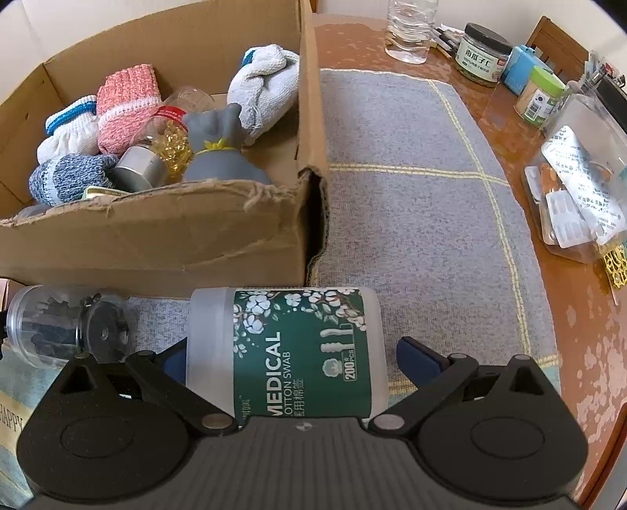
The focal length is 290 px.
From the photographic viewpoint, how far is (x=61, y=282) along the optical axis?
115mm

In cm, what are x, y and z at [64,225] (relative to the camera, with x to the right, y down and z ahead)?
(-7.9, -1.4, 7.0)

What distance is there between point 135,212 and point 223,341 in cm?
6.1

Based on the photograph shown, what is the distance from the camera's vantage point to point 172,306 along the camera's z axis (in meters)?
0.163

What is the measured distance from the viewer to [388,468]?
4.2 centimetres

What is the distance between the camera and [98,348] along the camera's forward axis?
0.118 meters

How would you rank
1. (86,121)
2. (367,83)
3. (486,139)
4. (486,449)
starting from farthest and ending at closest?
1. (367,83)
2. (486,139)
3. (86,121)
4. (486,449)

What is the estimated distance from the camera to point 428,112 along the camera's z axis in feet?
0.801

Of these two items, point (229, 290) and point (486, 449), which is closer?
point (486, 449)

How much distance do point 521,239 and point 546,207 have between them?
0.045 m

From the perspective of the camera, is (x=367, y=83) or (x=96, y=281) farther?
(x=367, y=83)

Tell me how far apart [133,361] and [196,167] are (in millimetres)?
117

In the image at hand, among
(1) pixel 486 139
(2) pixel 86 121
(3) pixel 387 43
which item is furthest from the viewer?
(3) pixel 387 43

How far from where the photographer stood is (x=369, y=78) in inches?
10.46

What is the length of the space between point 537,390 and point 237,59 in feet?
0.993

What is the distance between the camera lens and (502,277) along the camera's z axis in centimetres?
17.2

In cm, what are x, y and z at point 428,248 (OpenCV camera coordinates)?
(8.2, -1.3, 18.1)

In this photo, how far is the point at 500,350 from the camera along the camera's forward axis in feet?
0.500

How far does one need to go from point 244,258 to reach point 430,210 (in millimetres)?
151

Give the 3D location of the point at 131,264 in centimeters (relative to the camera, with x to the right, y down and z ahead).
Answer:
(-6.6, -0.2, 9.7)

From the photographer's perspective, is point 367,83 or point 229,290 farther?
point 367,83

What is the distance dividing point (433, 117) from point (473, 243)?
144 millimetres

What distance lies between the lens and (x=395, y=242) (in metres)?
0.182
